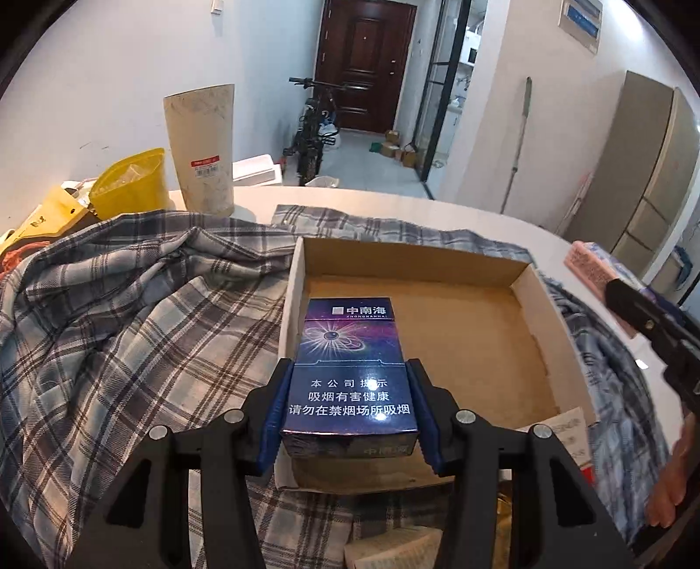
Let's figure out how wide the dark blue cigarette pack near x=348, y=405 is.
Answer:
Close to 5 cm.
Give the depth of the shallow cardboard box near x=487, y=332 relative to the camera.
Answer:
The camera is 22 cm from the shallow cardboard box near x=487, y=332.
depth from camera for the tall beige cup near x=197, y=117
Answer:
It's roughly 19 cm from the lens.
